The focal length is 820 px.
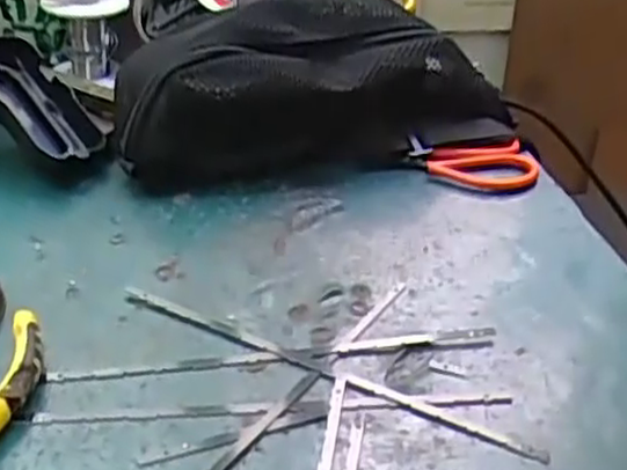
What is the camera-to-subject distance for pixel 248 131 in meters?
0.501

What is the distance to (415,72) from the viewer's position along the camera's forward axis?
517 millimetres

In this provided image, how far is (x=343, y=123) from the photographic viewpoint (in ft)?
1.642

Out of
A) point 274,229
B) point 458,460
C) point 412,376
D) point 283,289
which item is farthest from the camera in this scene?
point 274,229

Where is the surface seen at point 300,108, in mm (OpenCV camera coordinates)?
(-8, -77, 495)

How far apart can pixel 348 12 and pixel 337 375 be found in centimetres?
25.6

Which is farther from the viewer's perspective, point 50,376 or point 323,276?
point 323,276

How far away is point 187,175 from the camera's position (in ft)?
1.618

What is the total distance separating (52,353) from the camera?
37.5cm

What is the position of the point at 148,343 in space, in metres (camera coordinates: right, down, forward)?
(-0.078, 0.051, 0.386)

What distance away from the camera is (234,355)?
38.5 cm

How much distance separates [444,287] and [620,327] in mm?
90

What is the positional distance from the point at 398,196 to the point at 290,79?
9.7cm

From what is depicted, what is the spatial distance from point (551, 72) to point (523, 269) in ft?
1.357

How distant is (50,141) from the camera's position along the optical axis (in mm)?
522

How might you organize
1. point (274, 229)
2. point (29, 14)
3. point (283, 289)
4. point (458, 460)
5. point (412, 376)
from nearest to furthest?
point (458, 460) < point (412, 376) < point (283, 289) < point (274, 229) < point (29, 14)

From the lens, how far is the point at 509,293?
1.412ft

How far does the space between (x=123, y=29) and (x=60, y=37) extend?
1.85 inches

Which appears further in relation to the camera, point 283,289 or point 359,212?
point 359,212

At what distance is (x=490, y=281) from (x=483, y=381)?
76 millimetres

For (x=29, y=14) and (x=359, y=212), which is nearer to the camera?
(x=359, y=212)

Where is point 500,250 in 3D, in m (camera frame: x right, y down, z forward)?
(0.105, 0.009, 0.459)

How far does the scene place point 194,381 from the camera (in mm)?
370
